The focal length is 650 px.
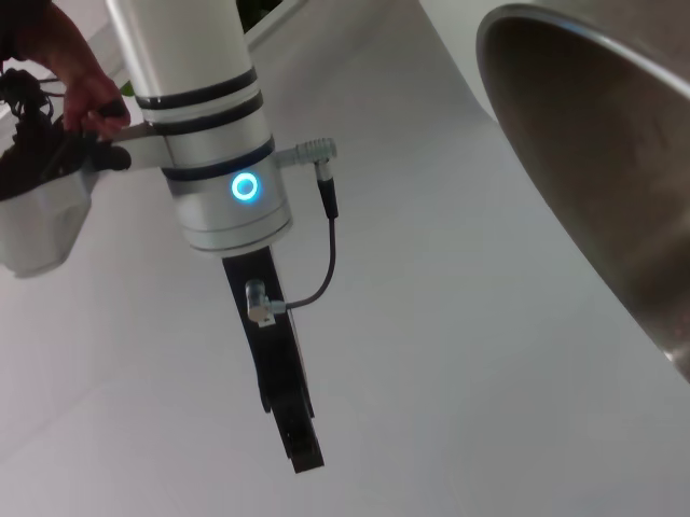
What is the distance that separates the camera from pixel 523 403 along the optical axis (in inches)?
23.14

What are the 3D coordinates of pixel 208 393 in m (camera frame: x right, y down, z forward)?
(-0.146, 0.150, 0.745)

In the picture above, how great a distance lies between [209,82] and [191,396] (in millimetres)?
509

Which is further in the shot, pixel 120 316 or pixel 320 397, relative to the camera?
pixel 120 316

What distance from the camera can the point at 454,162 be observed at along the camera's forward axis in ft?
2.485

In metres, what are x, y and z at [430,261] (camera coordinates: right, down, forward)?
(0.100, 0.000, 0.705)

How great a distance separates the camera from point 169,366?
79.0cm

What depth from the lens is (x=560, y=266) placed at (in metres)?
0.636

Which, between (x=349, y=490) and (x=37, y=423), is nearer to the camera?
(x=349, y=490)

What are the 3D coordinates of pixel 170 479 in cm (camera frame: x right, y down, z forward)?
(-17.9, 23.6, 71.2)

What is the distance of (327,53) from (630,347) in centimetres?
60.2

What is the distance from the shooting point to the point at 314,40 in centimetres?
98.5

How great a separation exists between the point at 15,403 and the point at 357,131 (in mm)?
574

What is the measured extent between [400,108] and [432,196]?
0.508 feet

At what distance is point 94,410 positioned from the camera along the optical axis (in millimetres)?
808

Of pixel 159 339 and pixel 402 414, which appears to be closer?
pixel 402 414

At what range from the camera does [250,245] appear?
1.119ft

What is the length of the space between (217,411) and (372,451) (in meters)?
0.194

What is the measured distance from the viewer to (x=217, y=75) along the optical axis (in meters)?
0.320

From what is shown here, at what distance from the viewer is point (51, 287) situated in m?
0.962

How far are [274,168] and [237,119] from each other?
3.3 cm
